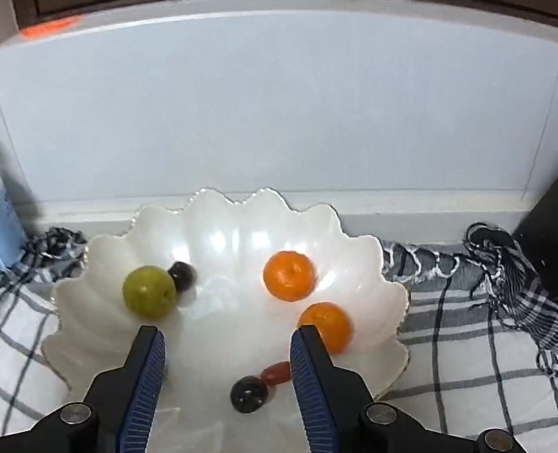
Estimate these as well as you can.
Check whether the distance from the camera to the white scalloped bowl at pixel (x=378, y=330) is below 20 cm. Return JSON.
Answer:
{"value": false}
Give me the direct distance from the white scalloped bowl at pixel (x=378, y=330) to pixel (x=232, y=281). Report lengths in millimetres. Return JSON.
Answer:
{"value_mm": 156}
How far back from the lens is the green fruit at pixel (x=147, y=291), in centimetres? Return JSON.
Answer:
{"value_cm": 34.0}
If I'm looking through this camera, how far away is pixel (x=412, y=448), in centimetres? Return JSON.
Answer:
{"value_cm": 7.0}
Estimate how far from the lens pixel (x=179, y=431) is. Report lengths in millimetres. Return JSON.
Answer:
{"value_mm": 272}
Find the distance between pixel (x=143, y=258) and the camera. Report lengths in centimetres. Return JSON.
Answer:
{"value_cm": 38.3}
